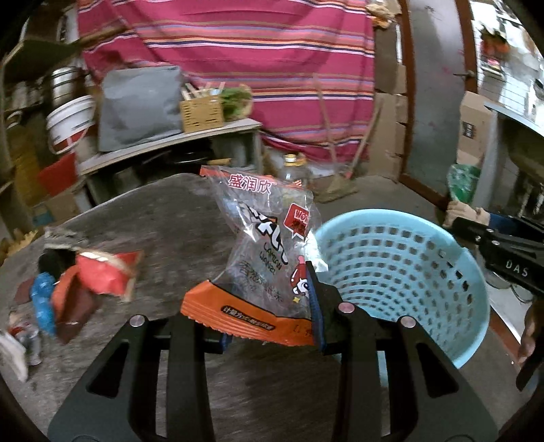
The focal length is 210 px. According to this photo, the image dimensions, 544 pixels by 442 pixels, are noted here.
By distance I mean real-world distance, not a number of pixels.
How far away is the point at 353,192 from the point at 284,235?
1372 mm

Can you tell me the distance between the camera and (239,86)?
34.49 inches

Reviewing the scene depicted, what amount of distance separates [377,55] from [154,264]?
1.786 meters

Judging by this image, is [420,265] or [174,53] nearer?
[420,265]

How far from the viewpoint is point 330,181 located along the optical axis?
1.373m

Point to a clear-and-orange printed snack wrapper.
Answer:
(265, 258)

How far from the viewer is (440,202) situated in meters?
1.138

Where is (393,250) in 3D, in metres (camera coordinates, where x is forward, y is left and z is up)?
(0.306, -0.202, -0.056)

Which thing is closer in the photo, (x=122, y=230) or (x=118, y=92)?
(x=122, y=230)

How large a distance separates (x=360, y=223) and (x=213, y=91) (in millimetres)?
740

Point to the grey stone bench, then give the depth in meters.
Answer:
(163,217), 0.325 meters

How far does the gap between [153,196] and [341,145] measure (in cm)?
131.7

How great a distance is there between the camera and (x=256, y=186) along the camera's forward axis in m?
0.120

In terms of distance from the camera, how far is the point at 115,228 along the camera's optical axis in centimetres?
31.3

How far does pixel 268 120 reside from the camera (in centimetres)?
114.0

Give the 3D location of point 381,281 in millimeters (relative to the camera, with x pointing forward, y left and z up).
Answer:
(341, -204, -120)

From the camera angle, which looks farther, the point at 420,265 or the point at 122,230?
the point at 122,230

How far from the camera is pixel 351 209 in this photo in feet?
3.956

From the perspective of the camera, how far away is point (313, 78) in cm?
108.6
